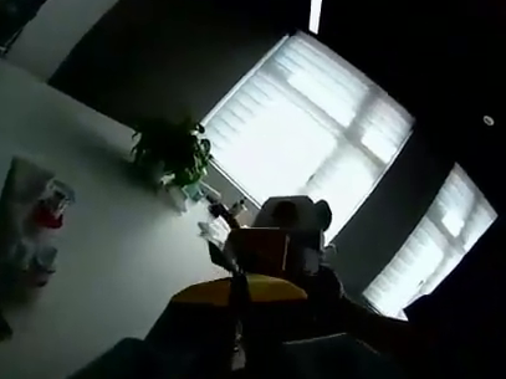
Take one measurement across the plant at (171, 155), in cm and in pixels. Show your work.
Physical span: about 27.0 cm
Edges: (171, 123), (171, 183)
Span in pixels = 183 - 123 = 60 px
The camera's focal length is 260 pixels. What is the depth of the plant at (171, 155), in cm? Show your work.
Depth = focal length * physical span / span in pixels = 260 * 27.0 / 60 = 117.0 cm
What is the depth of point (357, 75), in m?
2.53
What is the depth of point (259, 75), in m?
2.76
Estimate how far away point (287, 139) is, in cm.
257.0
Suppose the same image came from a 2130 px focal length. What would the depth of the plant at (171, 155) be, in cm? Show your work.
Depth = focal length * physical span / span in pixels = 2130 * 27.0 / 60 = 958.5 cm
